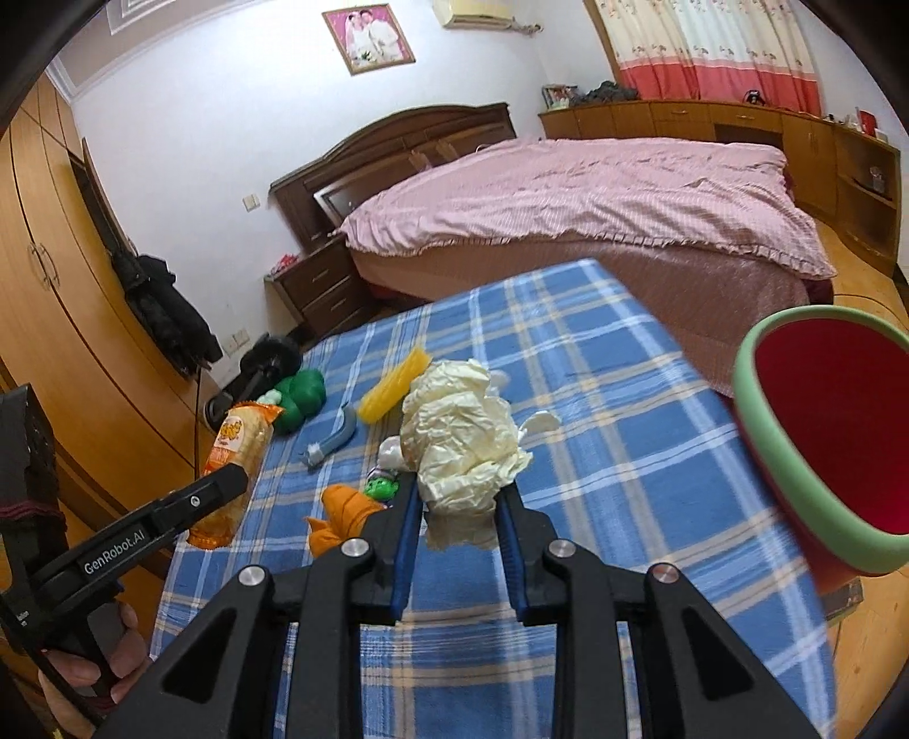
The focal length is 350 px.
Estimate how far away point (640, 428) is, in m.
0.21
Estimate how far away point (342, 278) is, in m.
1.71
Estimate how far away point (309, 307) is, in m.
1.66
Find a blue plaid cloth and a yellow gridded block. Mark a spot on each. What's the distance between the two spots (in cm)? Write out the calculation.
Blue plaid cloth: at (645, 473), depth ≈ 19.0 cm
Yellow gridded block: at (392, 386), depth ≈ 27.3 cm
Difference in the image plane ≈ 17.6 cm
Depth difference = 27.3 − 19.0 = 8.3 cm
Total distance = √(difference in the image plane² + depth difference²) = √(17.6² + 8.3²) = 19.5 cm
